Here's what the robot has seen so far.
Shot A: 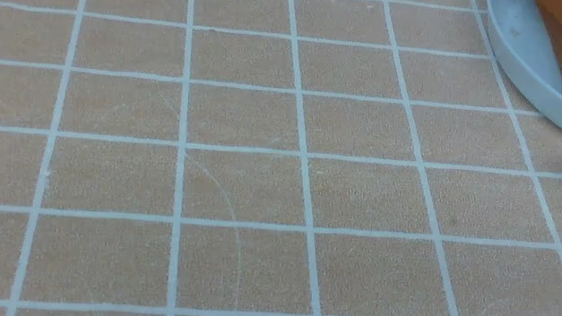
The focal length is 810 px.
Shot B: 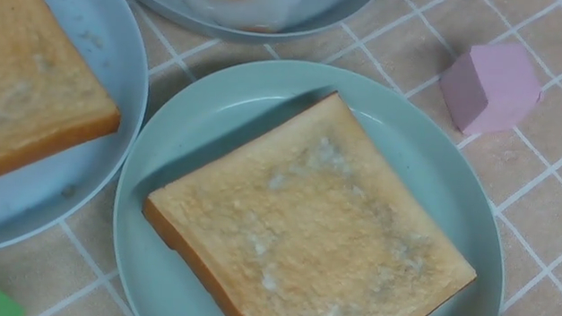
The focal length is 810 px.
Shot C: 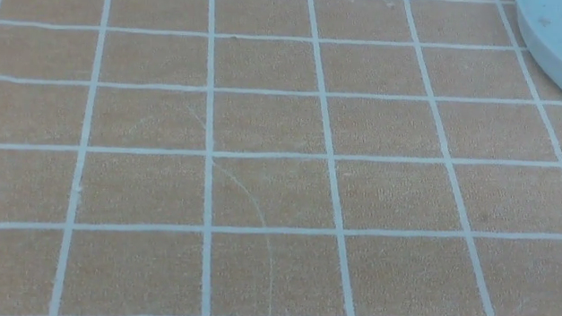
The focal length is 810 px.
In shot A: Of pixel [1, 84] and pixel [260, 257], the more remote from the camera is pixel [1, 84].
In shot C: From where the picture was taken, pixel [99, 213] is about 28 cm away.
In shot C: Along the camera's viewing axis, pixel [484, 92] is 35 cm out.
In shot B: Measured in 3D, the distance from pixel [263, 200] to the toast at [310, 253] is 3 cm.
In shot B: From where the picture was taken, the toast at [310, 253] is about 36 cm away.
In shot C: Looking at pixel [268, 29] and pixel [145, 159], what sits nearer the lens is pixel [145, 159].
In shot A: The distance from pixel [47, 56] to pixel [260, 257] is 13 cm.
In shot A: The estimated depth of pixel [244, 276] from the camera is 26 cm.
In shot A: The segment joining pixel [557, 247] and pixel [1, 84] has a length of 22 cm.
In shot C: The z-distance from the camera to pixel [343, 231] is 28 cm.
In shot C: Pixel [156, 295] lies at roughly 25 cm from the camera.
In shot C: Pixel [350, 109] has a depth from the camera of 33 cm.
